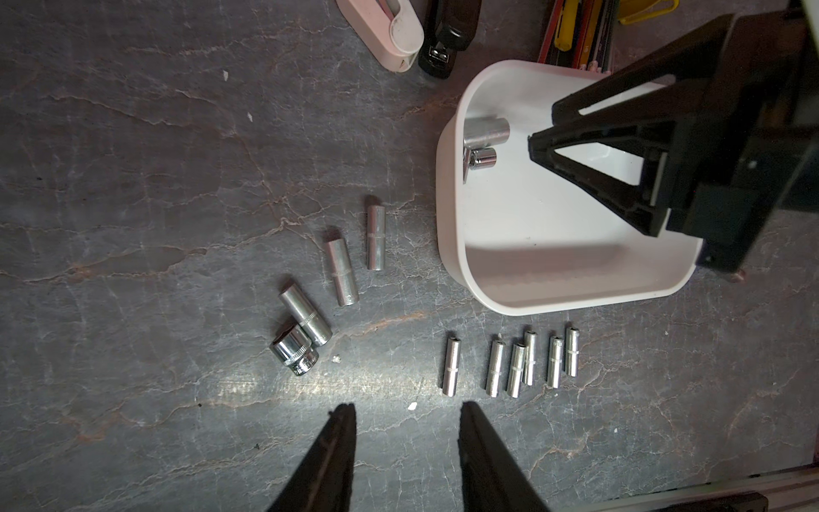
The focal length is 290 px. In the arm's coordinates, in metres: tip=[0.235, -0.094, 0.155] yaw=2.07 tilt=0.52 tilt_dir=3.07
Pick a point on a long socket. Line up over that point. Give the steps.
Long socket: at (453, 344)
Going straight down, the gripper lands at: (352, 313)
Gap right in the picture ≈ 0.090 m
Gap up in the picture ≈ -0.032 m
Picture right, in the arm's axes = (cos(yaw), sin(yaw)) = (cos(2.07), sin(2.07)) = (-0.479, 0.878)
Picture up, in the arm's axes = (-sin(yaw), cos(yaw)) = (-0.878, -0.479)
Move = gap right × picture right + gap up × picture up = 0.090 × (-0.479, 0.878) + (-0.032) × (-0.878, -0.479) = (-0.015, 0.094) m
New position = tip + move = (0.235, -0.094) + (-0.015, 0.094) = (0.220, 0.000) m
Length of the move = √((-0.015)² + 0.094²) = 0.095 m
Already lined up (within 0.02 m)? 0.095 ≥ 0.02, so no
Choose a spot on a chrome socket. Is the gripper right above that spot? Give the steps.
Chrome socket: at (303, 310)
Going straight down, the gripper lands at: (352, 313)
Gap right in the picture ≈ -0.038 m
Gap up in the picture ≈ 0.007 m
Picture right, in the arm's axes = (cos(yaw), sin(yaw)) = (cos(2.07), sin(2.07)) = (-0.479, 0.878)
Picture up, in the arm's axes = (-sin(yaw), cos(yaw)) = (-0.878, -0.479)
Move = gap right × picture right + gap up × picture up = -0.038 × (-0.479, 0.878) + 0.007 × (-0.878, -0.479) = (0.012, -0.037) m
New position = tip + move = (0.235, -0.094) + (0.012, -0.037) = (0.247, -0.131) m
Length of the move = √(0.012² + (-0.037)²) = 0.039 m
Lined up (within 0.02 m)? 0.039 ≥ 0.02, so no
